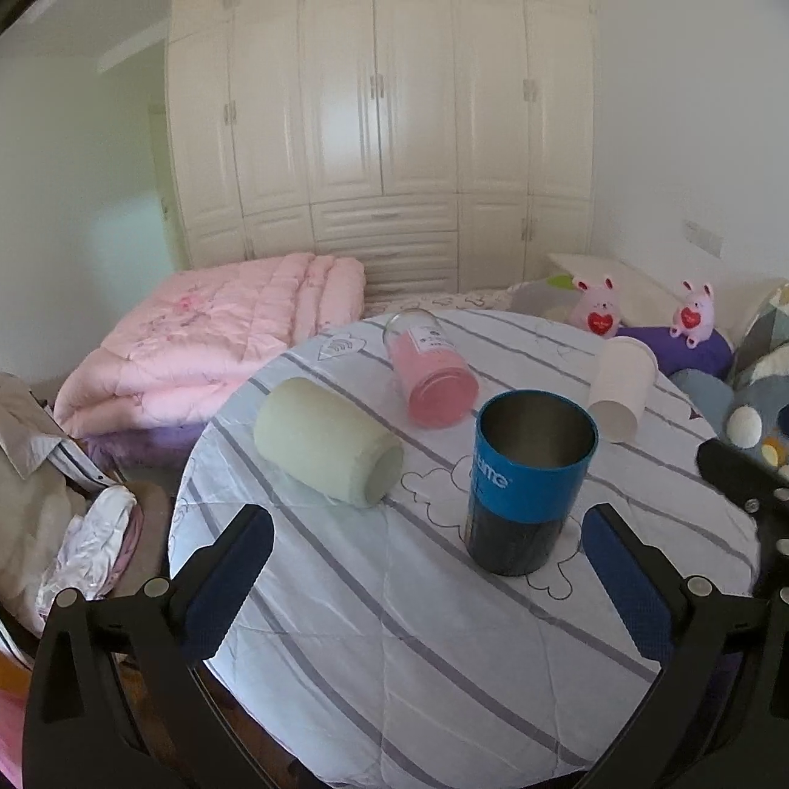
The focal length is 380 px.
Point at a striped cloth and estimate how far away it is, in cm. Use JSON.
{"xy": [434, 638], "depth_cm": 19.0}
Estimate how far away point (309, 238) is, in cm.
181.9
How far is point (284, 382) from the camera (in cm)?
28.4
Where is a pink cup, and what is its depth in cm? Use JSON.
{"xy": [434, 377], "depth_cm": 31.7}
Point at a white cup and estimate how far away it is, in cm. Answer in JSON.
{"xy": [619, 389], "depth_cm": 30.1}
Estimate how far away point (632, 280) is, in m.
1.394
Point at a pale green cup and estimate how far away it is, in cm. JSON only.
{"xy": [328, 450], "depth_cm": 25.2}
